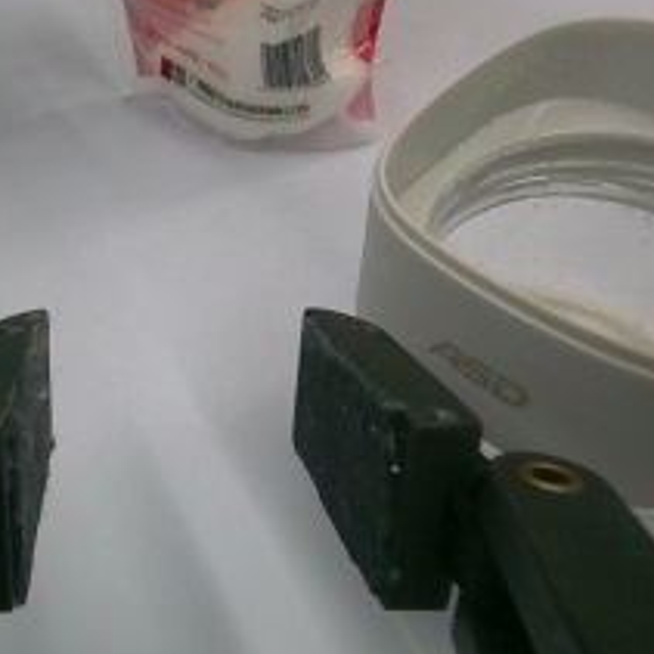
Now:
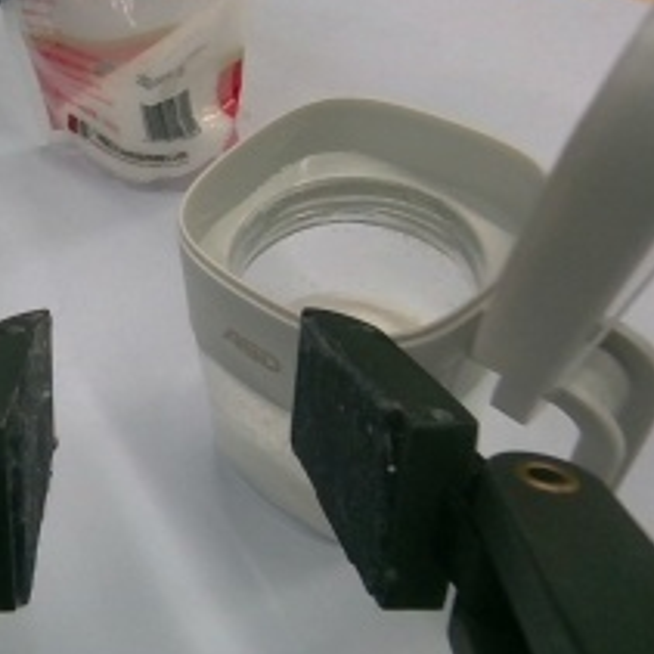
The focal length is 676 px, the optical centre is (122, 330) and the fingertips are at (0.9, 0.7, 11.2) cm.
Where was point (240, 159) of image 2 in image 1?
[451, 102]
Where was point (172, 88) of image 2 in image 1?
[302, 23]
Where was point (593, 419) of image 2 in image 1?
out of view
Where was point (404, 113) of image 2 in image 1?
out of view
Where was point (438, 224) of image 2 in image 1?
out of view
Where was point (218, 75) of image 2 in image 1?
[357, 9]
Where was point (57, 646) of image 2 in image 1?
out of view
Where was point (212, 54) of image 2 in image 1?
out of view
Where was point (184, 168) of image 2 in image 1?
[303, 124]
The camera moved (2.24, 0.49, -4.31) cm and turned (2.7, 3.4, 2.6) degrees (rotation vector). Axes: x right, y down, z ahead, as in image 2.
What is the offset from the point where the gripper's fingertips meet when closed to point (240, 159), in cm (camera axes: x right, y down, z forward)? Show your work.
Same point in image 1: (451, 102)
Lens distortion: small
Corrected for the turn = (451, 102) rotated by (-2.7, -3.4, -2.6) degrees = (389, 129)
Disparity in x = 389 - 240 = 149 px
Pixels from centre = 389 - 122 = 267 px
Depth = (focal length × move right - pixels from centre × move ahead) / disparity = (676 × 2.24 - 267 × (-4.31)) / 149 = (1514.24 - (-1150.77)) / 149 = 2665.01 / 149 = 17.9 cm
Right of the camera = (x - centre x) × depth / focal length = (240 - 122) × 17.9 / 676 = 3.1 cm
Down from the camera = (y - centre y) × depth / focal length = (159 - 330) × 17.9 / 676 = -4.5 cm
From the fingertips = (right, down, depth) - fingertips = (3.1, -4.5, 17.9) - (0.9, 0.7, 11.2) = (2.2, -5.2, 6.7) cm
Between the fingers? no
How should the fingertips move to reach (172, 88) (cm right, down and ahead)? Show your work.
Same point in image 1: (302, 23)
Lens distortion: small
Corrected for the turn = (302, 23) rotated by (-2.7, -3.4, -2.6) degrees = (244, 58)
Disparity in x = 244 - 172 = 72 px
Pixels from centre = 244 - 122 = 122 px
Depth = (focal length × move right - pixels from centre × move ahead) / disparity = (676 × 2.24 - 122 × (-4.31)) / 72 = (1514.24 - (-525.82)) / 72 = 2040.06 / 72 = 28.3 cm
Right of the camera = (x - centre x) × depth / focal length = (172 - 122) × 28.3 / 676 = 2.1 cm
Down from the camera = (y - centre y) × depth / focal length = (88 - 330) × 28.3 / 676 = -10.1 cm
From the fingertips = (right, down, depth) - fingertips = (2.1, -10.1, 28.3) - (0.9, 0.7, 11.2) = (1.2, -10.8, 17.1) cm
Between the fingers? no
